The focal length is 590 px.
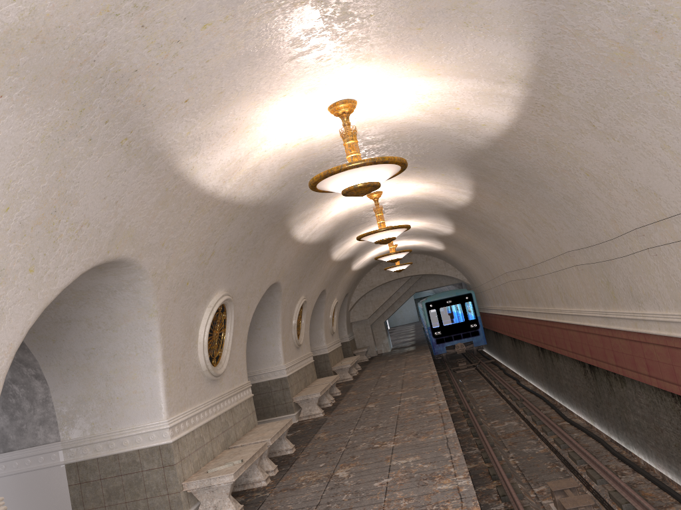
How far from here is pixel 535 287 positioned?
1251 centimetres

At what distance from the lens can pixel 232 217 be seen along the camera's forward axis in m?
7.22

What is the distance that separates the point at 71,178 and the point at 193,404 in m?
4.10

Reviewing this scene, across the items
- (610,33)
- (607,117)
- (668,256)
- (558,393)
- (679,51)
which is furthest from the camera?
(558,393)

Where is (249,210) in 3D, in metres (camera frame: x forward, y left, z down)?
(7.53, 1.17, -0.56)

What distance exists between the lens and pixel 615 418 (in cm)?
946

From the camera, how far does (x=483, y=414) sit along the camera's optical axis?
14.7 m

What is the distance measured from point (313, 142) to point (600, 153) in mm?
3051

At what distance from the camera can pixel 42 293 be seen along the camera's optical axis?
433 centimetres

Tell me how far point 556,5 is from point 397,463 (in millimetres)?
5573

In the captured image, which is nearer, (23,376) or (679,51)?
(679,51)

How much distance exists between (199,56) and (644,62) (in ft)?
9.82

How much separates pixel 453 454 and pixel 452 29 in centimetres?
503

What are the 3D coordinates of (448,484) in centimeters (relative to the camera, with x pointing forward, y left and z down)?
(612, -112, 239)

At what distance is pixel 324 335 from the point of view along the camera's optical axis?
60.7ft

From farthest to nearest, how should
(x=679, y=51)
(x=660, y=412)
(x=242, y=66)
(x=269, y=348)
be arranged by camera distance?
(x=269, y=348), (x=660, y=412), (x=242, y=66), (x=679, y=51)

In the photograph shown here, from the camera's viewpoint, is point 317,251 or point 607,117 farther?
point 317,251

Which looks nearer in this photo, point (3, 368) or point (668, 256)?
point (3, 368)

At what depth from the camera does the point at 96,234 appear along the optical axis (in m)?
4.72

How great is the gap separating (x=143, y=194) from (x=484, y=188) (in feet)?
19.5

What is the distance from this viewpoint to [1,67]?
3002mm

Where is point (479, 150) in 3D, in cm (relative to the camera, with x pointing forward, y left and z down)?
(748, -177, -133)

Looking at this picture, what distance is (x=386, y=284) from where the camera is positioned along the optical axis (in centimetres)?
2581
